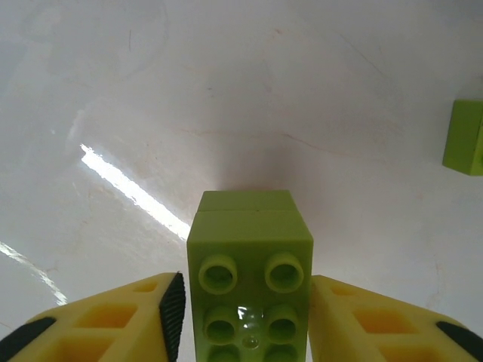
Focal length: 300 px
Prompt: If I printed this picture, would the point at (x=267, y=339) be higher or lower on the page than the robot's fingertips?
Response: lower

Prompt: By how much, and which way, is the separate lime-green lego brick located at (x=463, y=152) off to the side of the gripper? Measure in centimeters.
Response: right 10 centimeters

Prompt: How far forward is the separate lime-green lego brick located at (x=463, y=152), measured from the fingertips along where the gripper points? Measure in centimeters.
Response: ~5 centimeters

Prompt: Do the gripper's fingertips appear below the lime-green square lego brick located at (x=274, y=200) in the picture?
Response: yes

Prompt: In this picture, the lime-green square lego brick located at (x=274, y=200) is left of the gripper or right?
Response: right

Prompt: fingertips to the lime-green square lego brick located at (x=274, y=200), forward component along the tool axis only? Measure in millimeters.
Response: ~21 millimeters

